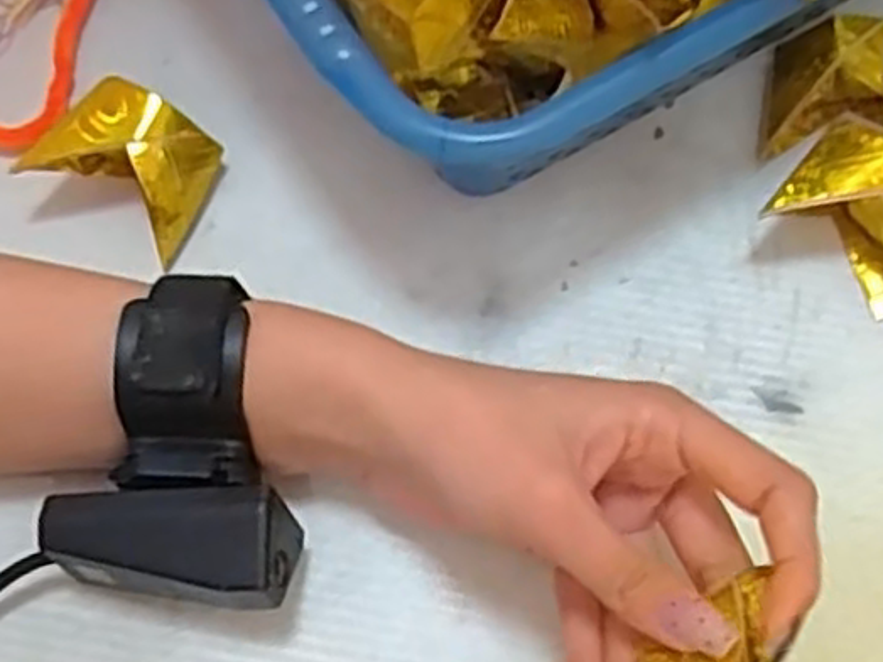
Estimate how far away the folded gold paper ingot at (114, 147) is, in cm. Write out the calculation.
Endpoints: (59, 119), (202, 215)
Actual span ~ 6.0 cm
Apparent span = sqrt((202 - 59)**2 + (215 - 119)**2) = 172 px
Focal length ~ 1100 px
Depth = focal length * actual span / apparent span = 1100 * 6.0 / 172 = 38.4 cm
